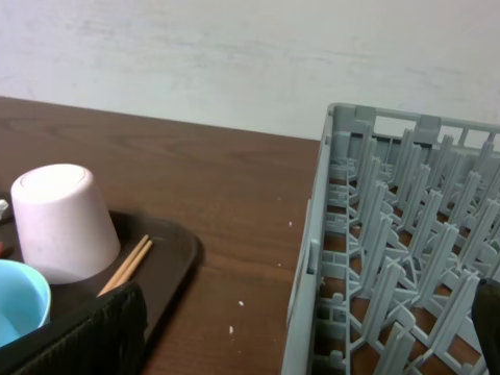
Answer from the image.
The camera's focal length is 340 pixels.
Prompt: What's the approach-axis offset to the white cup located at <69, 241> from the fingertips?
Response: around 15.4 cm

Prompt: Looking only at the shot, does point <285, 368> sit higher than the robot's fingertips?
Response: no

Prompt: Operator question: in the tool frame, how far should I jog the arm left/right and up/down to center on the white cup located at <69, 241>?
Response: 18.8 cm to the left; 8.2 cm down

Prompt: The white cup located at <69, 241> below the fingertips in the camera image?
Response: no

